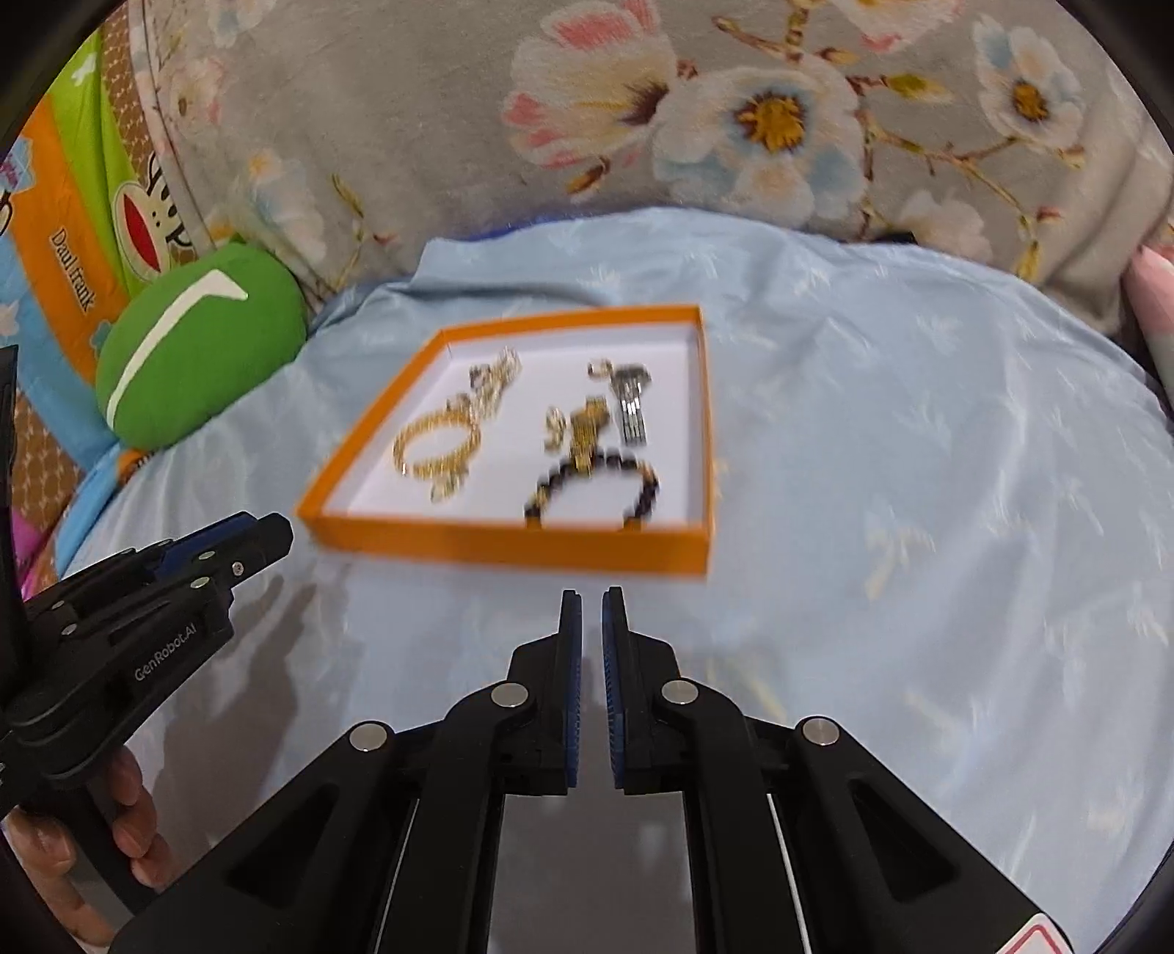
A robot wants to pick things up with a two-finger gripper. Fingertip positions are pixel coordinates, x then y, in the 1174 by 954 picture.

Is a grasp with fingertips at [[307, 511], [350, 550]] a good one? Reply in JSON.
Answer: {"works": false, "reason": "finger_hits_object"}

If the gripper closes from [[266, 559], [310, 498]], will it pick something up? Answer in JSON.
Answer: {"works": false, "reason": "misses"}

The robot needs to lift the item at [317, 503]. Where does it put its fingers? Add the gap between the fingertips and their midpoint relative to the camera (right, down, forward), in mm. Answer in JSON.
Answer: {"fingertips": [[442, 602], [484, 514]], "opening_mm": 50, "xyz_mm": [-56, 28, 196]}

